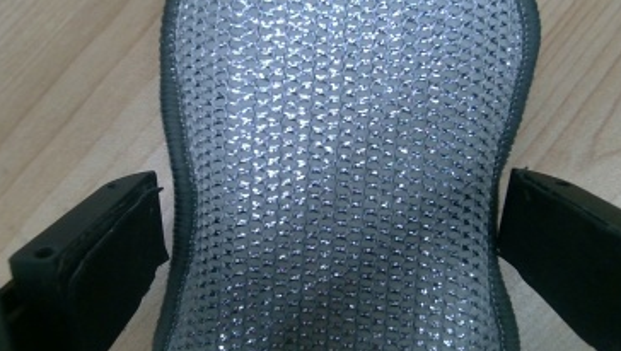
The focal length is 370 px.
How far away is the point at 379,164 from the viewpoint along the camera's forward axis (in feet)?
0.267

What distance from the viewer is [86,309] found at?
0.197ft

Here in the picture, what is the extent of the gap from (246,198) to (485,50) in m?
0.062

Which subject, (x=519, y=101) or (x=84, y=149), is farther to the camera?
(x=84, y=149)

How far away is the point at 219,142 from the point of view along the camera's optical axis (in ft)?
0.263

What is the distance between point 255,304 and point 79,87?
84 mm

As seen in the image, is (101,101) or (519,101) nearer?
(519,101)

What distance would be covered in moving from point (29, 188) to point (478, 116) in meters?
0.127

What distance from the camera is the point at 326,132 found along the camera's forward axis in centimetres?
8.1

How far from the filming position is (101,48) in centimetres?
10.7

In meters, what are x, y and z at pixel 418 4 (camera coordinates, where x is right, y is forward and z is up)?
(0.023, 0.079, 0.037)

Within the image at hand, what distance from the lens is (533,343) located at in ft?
0.360

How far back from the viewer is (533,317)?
0.360 ft

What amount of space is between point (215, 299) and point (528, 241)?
0.069 meters

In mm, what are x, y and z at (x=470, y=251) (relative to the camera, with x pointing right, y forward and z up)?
(36, 85, -17)

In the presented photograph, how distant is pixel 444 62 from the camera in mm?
81

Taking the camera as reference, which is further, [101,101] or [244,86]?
[101,101]

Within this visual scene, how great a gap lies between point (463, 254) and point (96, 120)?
107 mm

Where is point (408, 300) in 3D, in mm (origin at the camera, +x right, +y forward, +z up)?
(22, 84, -28)

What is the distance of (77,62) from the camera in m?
0.107

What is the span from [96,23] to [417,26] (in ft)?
0.305
